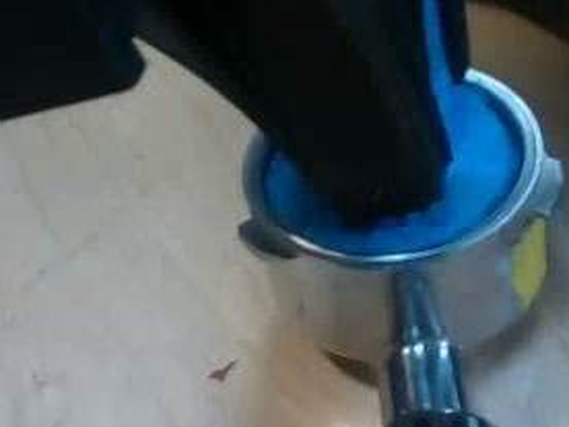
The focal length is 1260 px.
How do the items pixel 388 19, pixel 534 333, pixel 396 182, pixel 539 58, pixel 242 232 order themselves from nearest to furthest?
pixel 388 19 < pixel 396 182 < pixel 242 232 < pixel 534 333 < pixel 539 58

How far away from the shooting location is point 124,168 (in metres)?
0.314

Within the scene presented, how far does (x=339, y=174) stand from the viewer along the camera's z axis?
217 millimetres

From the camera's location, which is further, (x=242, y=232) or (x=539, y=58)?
(x=539, y=58)

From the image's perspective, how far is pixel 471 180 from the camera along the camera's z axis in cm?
23.7

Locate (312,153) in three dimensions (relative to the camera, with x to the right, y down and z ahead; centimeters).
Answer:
(0.5, -1.0, 21.2)

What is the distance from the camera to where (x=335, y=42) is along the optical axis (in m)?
0.187

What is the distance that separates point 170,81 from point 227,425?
10.8 centimetres

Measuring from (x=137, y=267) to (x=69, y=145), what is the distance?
0.047 metres

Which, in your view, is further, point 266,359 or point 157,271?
point 157,271

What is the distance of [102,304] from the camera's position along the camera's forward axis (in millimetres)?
287

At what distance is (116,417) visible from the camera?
267 millimetres

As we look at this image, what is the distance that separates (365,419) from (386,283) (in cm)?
3.8

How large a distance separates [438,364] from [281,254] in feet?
0.118

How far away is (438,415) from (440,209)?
38 millimetres

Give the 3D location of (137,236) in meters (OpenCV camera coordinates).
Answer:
(-0.035, 0.005, 0.299)

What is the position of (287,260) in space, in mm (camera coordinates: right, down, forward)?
(1, 9, 238)

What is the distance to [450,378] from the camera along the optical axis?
0.234 metres

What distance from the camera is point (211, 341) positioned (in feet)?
0.904

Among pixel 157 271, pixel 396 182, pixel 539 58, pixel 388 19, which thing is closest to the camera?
pixel 388 19

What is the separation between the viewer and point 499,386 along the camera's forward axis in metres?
0.257

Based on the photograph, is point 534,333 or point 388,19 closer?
point 388,19

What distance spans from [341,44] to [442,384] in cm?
7.5
